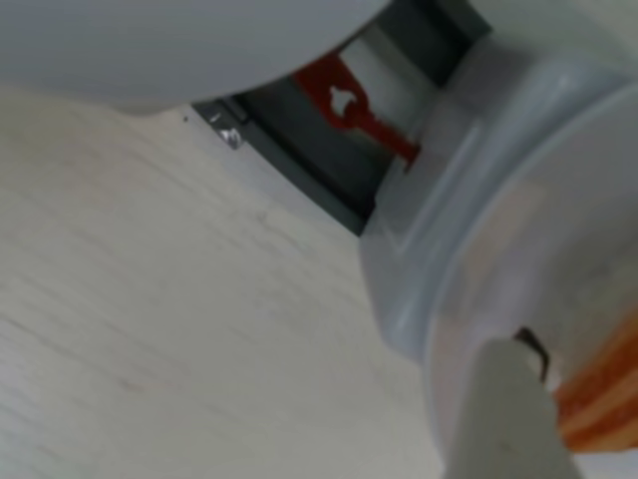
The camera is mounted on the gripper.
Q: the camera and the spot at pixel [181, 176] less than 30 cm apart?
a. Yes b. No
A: a.
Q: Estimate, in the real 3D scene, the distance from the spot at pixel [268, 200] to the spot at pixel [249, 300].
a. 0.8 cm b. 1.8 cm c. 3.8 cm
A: c.
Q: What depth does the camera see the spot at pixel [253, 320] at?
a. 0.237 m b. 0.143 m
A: a.
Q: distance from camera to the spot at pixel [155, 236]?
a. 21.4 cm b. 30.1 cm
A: a.
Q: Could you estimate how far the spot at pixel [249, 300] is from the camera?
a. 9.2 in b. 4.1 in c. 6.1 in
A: a.
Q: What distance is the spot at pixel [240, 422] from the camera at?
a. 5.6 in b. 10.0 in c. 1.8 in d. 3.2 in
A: b.
